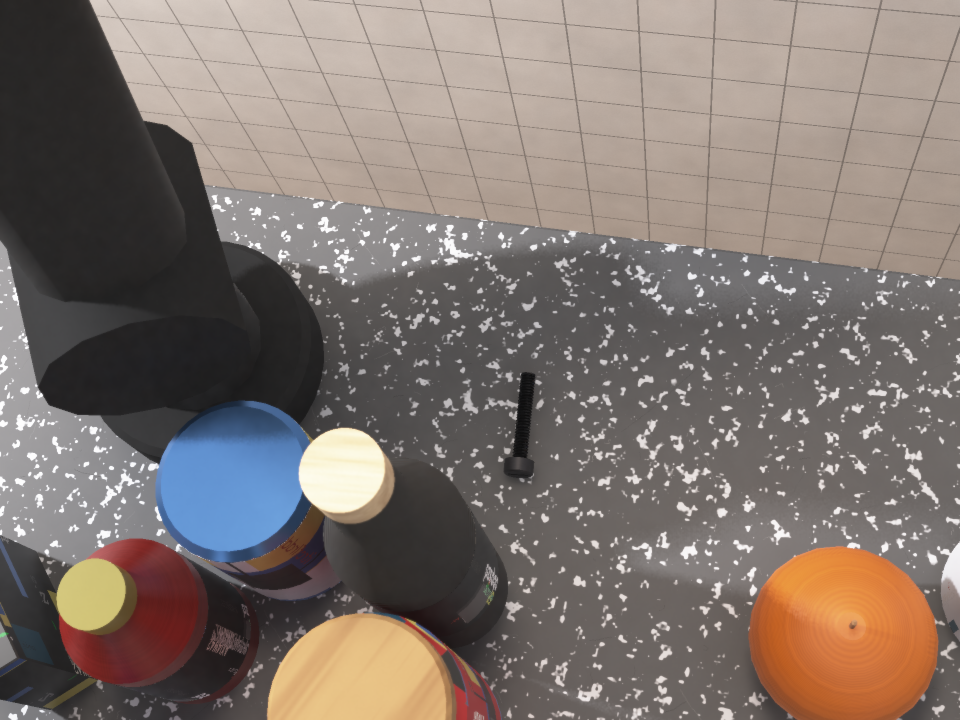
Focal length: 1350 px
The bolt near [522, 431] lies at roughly 690 millimetres from the camera.
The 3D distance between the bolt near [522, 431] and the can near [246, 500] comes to 160 millimetres.
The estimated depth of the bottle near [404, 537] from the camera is 510 millimetres.
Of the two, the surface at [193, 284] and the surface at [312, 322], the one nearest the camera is the surface at [193, 284].
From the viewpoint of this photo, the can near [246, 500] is 593 millimetres away.
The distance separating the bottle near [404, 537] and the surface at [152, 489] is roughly 255 millimetres.
